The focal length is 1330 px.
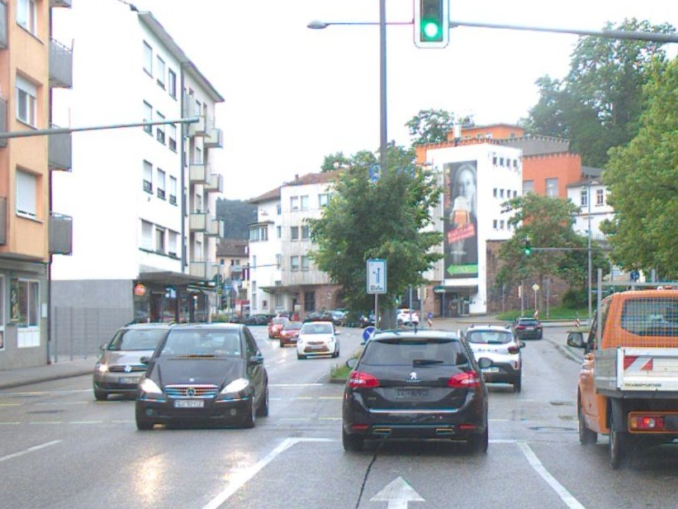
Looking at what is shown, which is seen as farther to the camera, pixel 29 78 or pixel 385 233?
pixel 29 78

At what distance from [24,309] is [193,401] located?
29.0m

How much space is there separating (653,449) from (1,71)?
3346cm

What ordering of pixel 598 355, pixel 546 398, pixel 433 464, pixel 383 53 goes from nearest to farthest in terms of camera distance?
pixel 433 464, pixel 598 355, pixel 546 398, pixel 383 53

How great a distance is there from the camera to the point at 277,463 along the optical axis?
1453 cm

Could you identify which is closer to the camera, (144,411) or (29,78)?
(144,411)

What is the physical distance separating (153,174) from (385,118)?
104 ft

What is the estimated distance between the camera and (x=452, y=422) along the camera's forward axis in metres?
14.9

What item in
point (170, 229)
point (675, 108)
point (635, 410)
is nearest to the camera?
point (635, 410)

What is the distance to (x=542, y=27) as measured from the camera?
66.3 feet

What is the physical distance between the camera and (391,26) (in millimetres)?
42030

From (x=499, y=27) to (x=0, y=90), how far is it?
26.1m

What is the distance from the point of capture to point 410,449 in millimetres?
16389

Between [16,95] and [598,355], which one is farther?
[16,95]

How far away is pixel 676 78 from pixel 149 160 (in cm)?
3021

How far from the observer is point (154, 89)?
71.7m

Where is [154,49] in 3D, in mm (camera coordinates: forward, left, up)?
(71648, 9663, 10250)

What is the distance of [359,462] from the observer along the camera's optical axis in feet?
47.9

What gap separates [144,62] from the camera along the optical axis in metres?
69.1

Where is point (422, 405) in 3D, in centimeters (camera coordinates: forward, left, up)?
(1495, -94, -162)

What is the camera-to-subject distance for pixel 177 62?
79.3m

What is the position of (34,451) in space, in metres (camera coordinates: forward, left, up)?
(17.02, 3.80, -2.36)

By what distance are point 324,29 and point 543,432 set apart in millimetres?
24857
